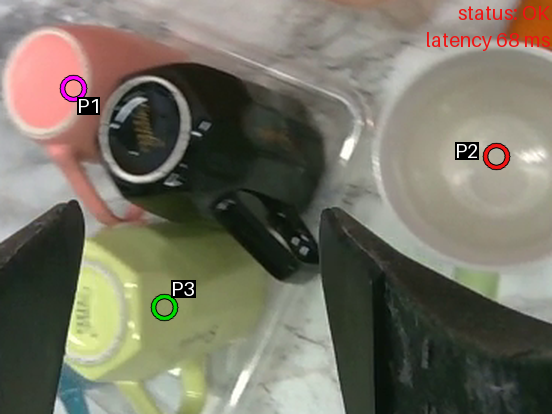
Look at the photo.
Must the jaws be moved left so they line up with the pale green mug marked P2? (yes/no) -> no
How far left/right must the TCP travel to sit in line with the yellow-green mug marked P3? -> 0.8 inches left
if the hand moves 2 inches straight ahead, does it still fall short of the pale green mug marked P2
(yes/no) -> yes
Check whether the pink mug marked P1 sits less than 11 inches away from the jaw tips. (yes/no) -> yes
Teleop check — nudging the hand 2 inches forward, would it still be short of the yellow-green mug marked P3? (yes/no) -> no
